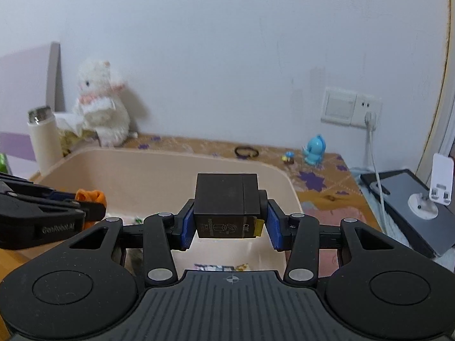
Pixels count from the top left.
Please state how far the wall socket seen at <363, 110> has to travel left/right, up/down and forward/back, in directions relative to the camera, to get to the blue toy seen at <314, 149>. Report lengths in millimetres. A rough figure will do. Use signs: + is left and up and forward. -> +157, -106, -27
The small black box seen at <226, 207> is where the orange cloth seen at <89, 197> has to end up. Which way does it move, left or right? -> right
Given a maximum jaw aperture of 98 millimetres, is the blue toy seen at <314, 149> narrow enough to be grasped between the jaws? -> yes
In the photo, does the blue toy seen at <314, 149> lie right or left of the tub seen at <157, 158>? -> right
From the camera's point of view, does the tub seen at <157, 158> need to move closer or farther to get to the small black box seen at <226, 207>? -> closer
